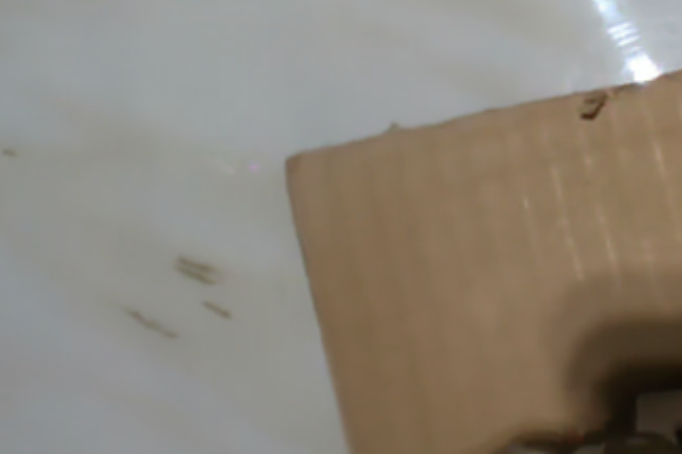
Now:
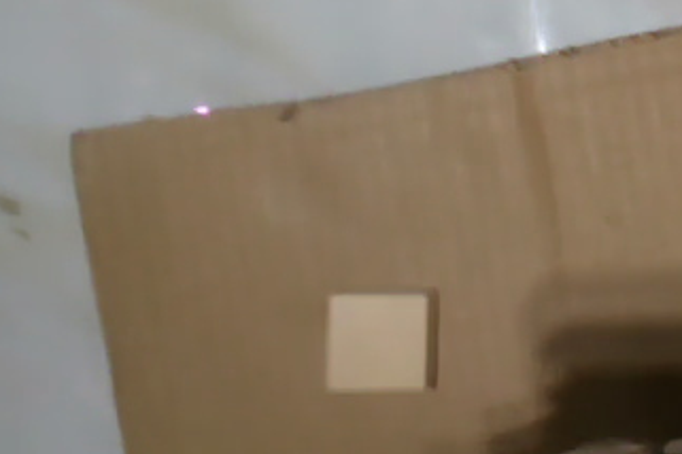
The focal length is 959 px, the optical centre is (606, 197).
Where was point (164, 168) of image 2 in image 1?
[417, 199]
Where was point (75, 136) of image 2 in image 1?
[293, 162]
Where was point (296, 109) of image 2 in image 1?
[604, 98]
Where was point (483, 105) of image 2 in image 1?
out of view
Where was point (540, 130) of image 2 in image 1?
out of view
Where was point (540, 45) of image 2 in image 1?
out of view
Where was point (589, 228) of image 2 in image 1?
out of view
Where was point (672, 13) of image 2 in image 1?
out of view
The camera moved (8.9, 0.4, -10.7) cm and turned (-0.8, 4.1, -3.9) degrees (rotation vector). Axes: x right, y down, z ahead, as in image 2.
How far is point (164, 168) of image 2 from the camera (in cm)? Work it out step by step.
Same point in image 1: (417, 199)
Lens distortion: small
Corrected for the turn = (417, 199) rotated by (0.8, -4.1, 3.9) degrees = (345, 170)
Disparity in x = 345 - 164 = 181 px
Pixels from centre = 345 - 606 = -261 px
Depth = (focal length * move right - pixels from centre * move ahead) / disparity = (959 * 8.9 - (-261) * (-10.7)) / 181 = (8535.1 - 2792.7) / 181 = 5742.4 / 181 = 31.7 cm
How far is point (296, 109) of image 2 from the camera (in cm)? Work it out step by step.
Same point in image 1: (604, 98)
Lens distortion: small
Corrected for the turn = (604, 98) rotated by (0.8, -4.1, 3.9) degrees = (542, 82)
Disparity in x = 542 - 296 = 246 px
Pixels from centre = 542 - 606 = -64 px
Depth = (focal length * move right - pixels from centre * move ahead) / disparity = (959 * 8.9 - (-64) * (-10.7)) / 246 = (8535.1 - 684.8) / 246 = 7850.3 / 246 = 31.9 cm
